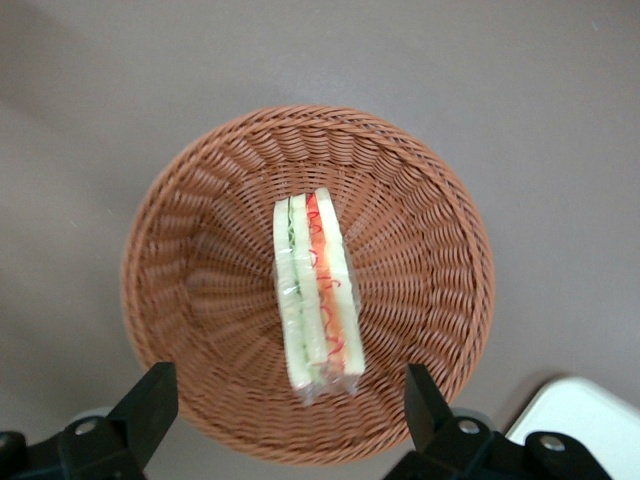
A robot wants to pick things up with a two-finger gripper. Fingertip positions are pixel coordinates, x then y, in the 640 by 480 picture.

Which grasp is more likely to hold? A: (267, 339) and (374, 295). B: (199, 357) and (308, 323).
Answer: A

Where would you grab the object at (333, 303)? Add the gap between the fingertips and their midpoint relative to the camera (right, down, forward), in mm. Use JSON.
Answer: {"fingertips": [[254, 316], [377, 281]], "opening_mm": 86, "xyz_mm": [-5, 36, 261]}

